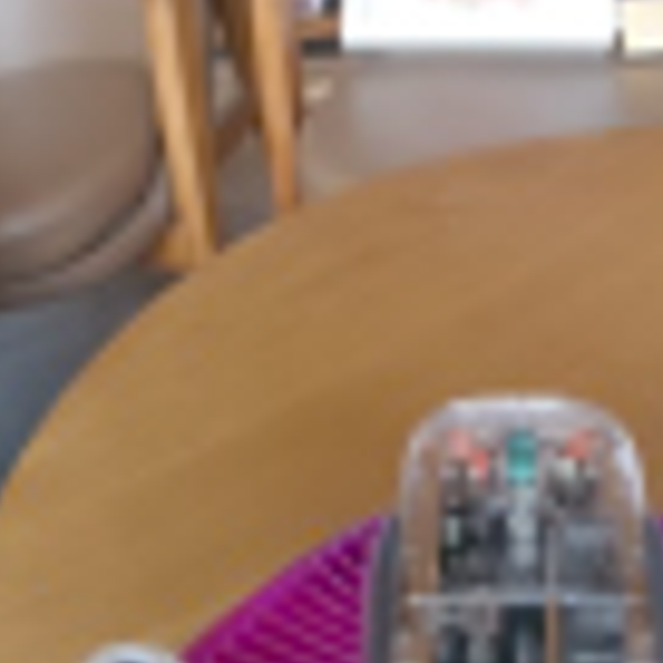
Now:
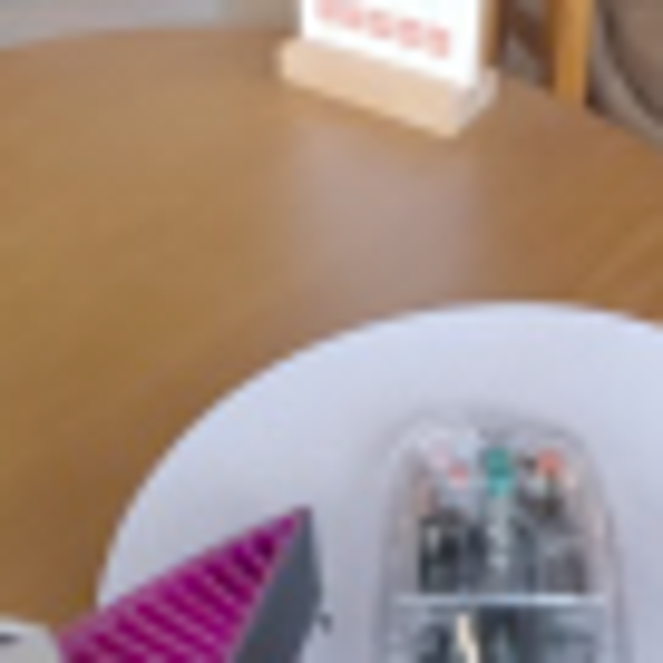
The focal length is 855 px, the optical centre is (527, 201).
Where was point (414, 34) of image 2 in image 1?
out of view
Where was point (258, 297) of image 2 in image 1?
out of view
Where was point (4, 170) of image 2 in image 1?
[619, 264]
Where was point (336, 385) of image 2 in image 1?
out of view
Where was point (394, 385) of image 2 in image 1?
out of view
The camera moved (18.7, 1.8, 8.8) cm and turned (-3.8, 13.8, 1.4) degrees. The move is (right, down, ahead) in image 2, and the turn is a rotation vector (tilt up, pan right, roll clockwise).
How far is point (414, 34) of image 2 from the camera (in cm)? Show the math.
Same point in image 1: out of view, so can't triangulate
Estimated depth ≈ 40.1 cm
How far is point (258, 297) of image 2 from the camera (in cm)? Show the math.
Same point in image 1: out of view, so can't triangulate
Estimated depth ≈ 30.2 cm
